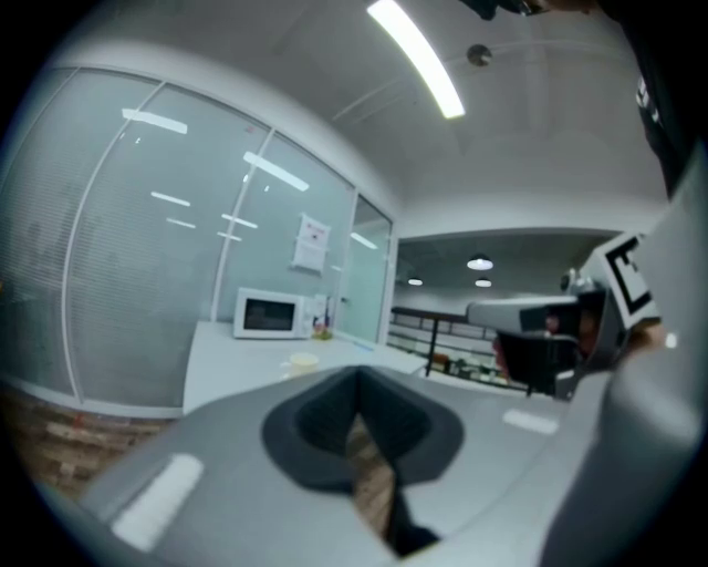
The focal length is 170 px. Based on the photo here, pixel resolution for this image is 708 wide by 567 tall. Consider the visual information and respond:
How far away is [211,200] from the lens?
0.82 m

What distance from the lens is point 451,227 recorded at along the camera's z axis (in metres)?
2.01

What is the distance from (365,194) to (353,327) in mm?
1676

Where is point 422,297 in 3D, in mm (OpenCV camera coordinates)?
(2645, 512, 6285)

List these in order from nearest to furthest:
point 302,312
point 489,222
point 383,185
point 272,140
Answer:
point 302,312
point 272,140
point 489,222
point 383,185

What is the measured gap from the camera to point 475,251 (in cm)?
473.5

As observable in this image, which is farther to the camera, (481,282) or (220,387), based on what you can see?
(481,282)

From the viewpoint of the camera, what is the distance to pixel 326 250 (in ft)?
5.09

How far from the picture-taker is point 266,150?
1031 mm

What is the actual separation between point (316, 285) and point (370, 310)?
3.327 ft

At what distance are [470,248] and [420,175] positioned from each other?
3447mm

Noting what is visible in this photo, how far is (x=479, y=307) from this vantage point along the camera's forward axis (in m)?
0.14

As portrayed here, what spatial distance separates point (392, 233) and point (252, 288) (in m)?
2.05

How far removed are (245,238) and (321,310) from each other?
30.60 inches

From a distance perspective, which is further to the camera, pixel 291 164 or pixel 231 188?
pixel 291 164

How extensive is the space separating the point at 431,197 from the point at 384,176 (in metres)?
0.80

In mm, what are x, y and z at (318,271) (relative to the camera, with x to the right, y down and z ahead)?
(-333, -113, 1489)

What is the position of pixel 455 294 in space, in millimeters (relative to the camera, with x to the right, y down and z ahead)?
(3633, 350, 5505)

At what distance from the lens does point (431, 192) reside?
7.490 feet

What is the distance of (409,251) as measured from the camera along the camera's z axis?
598.7 cm

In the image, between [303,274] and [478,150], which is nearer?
[303,274]

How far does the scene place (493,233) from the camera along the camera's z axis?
1.71 m

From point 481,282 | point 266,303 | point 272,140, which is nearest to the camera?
point 266,303
